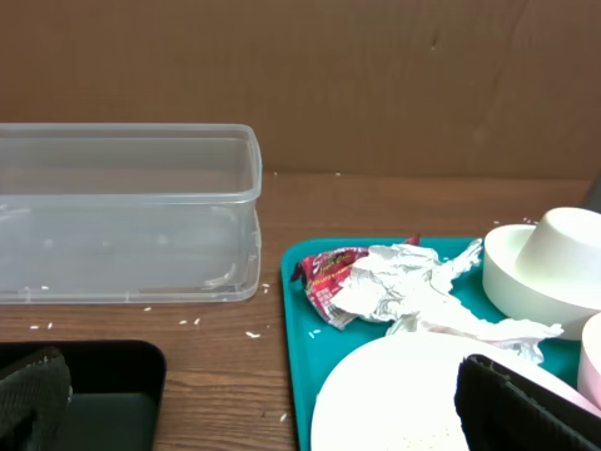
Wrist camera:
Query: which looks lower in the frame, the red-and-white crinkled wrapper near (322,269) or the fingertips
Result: the fingertips
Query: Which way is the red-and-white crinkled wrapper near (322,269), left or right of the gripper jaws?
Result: right
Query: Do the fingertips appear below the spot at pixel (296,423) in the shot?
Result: no
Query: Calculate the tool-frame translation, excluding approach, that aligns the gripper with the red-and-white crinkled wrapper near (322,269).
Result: right 5.1 cm, down 12.1 cm
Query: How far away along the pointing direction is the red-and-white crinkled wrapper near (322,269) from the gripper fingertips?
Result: about 23.6 cm
